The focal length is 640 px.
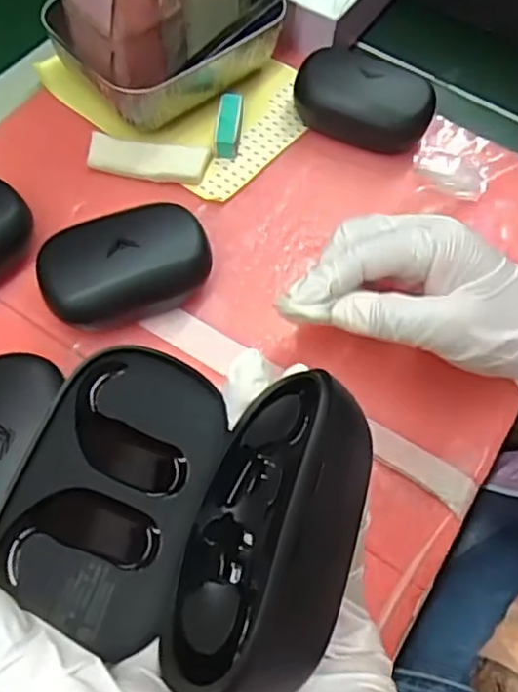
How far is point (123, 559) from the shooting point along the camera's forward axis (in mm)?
190

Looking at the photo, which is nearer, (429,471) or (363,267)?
(363,267)

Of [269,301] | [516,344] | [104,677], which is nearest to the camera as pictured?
[104,677]

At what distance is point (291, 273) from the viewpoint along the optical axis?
35.2cm

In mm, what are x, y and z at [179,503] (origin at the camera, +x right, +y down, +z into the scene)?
(-25, 48, 201)

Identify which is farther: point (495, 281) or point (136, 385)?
point (495, 281)

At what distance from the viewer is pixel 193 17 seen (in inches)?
14.18

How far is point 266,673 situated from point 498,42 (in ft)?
1.516

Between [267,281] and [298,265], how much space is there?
2.0 cm

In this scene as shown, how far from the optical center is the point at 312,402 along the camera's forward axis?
0.569 feet

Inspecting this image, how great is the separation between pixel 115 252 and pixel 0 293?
75 millimetres

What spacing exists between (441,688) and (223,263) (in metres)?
0.238

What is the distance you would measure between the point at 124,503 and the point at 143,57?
26.4 cm

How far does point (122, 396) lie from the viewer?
20.5 cm

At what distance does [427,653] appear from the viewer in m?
0.338

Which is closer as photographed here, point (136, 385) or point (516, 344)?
point (136, 385)

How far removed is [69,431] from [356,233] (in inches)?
6.50

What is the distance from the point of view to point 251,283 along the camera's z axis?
1.151 feet

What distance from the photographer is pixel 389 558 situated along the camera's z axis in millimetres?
294

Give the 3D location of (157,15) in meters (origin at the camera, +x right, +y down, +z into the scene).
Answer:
(-0.055, -0.181, 0.336)

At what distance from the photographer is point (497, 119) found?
438 mm

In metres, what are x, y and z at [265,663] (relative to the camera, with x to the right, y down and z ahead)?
(0.001, 0.070, 0.147)

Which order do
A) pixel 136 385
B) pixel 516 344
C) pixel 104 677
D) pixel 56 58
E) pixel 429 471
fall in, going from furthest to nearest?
pixel 56 58 → pixel 429 471 → pixel 516 344 → pixel 136 385 → pixel 104 677
